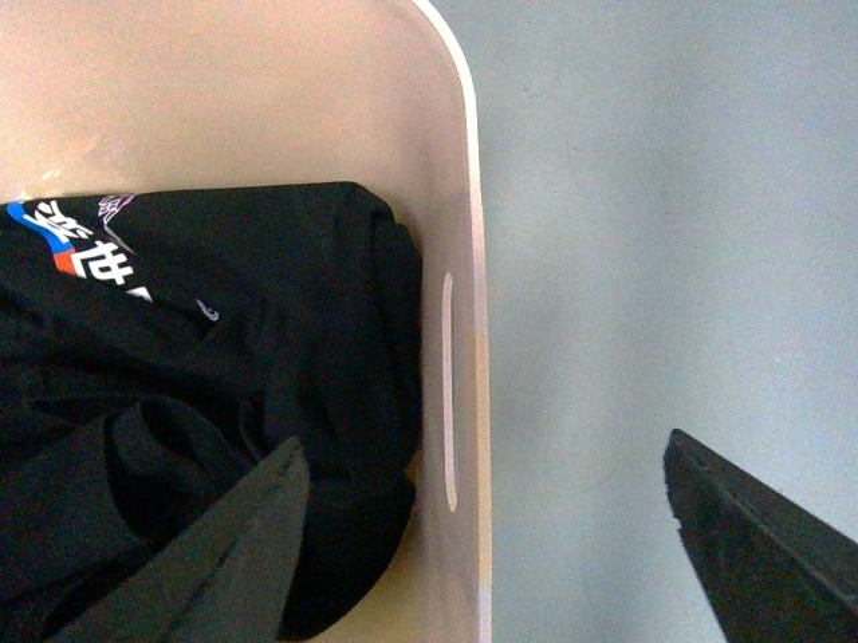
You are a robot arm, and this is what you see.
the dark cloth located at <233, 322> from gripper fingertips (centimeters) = 23.6
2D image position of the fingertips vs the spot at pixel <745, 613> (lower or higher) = higher
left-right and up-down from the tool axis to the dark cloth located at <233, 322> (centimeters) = 12.0 to the left, 7.9 down
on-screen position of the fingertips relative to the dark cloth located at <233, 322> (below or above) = below
